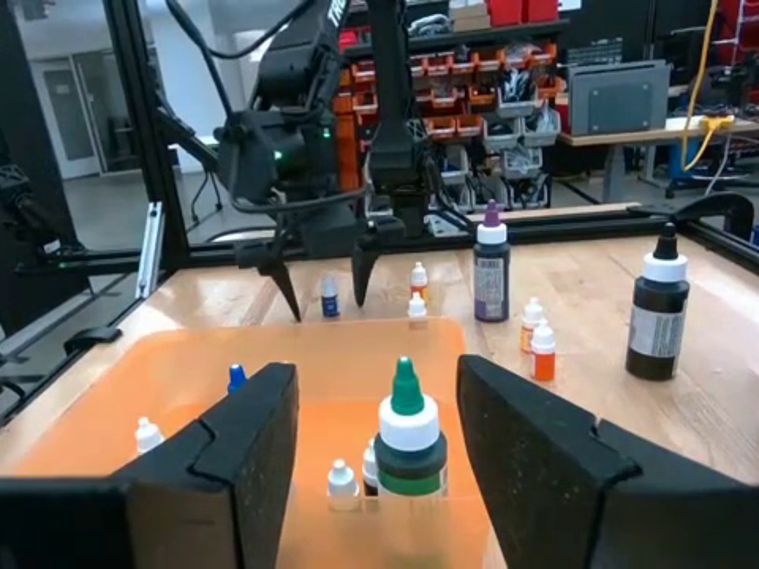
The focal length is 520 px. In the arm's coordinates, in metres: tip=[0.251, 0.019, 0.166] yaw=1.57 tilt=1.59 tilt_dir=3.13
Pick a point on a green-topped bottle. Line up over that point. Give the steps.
Green-topped bottle: at (407, 435)
Spot straight below the gripper: below the picture
Offset right in the picture: about 0.016 m
Offset up in the picture: about 0.105 m
Picture right, in the arm's axes = (cos(yaw), sin(yaw)) = (cos(1.57), sin(1.57)) = (0.001, 1.000)
Picture up, in the arm's axes = (-sin(yaw), cos(yaw)) = (-1.000, 0.001)
Move = offset right * picture right + offset up * picture up = 0.016 * (0.001, 1.000) + 0.105 * (-1.000, 0.001) = (-0.105, 0.016) m
New position = tip + move = (0.251, 0.019) + (-0.105, 0.016) = (0.146, 0.035) m
Length of the move = sqrt((-0.105)^2 + 0.016^2) = 0.106 m
Lined up before the move (within 0.02 m)? 0.106 >= 0.02, so no
